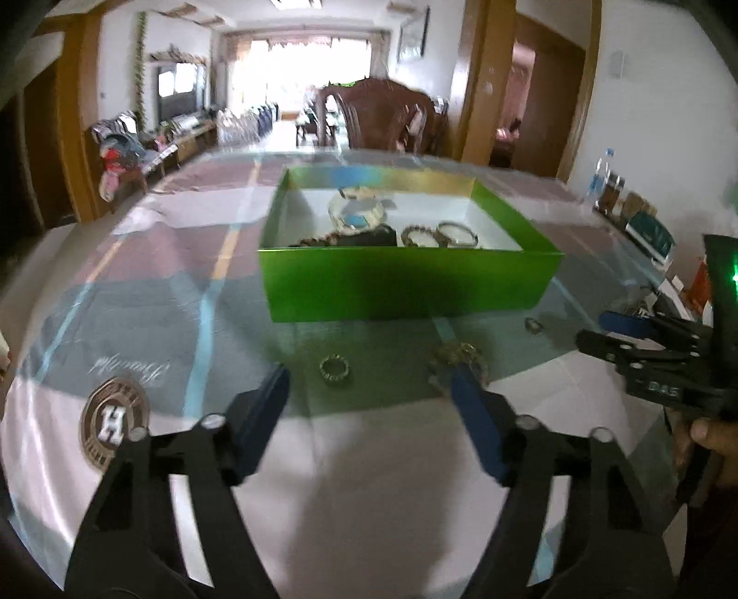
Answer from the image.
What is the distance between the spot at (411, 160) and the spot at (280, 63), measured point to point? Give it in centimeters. 553.8 centimeters
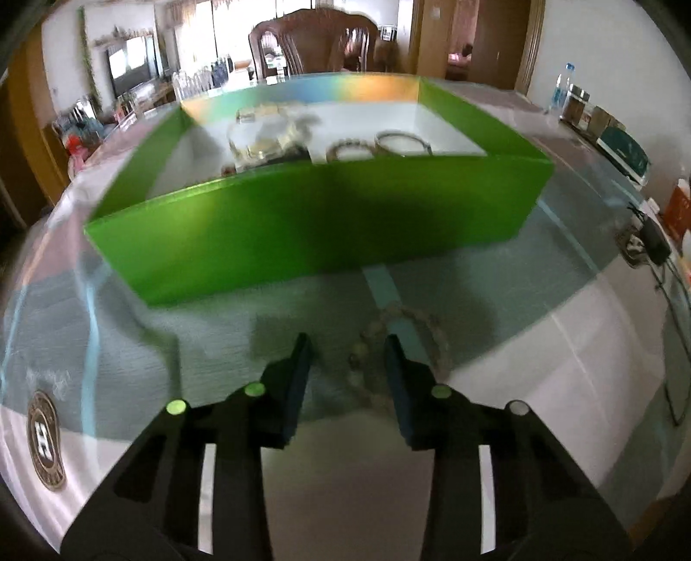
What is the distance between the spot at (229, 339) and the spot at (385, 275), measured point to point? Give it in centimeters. 9.5 centimeters
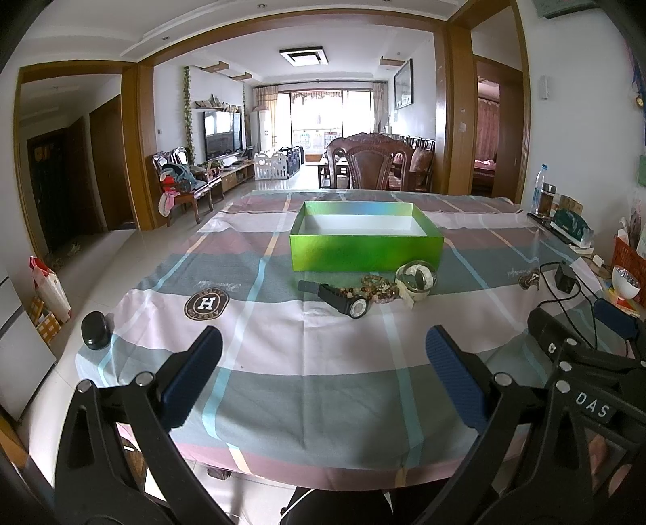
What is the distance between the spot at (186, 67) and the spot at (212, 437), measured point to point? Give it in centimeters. 464.9 centimeters
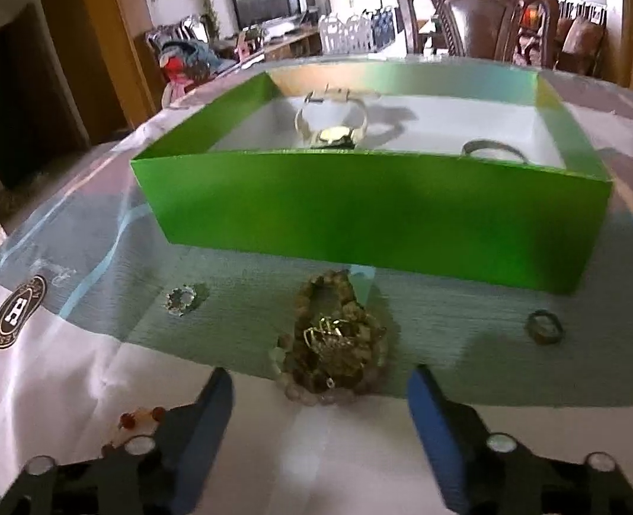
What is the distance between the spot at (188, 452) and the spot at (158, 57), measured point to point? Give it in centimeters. 342.2 centimeters
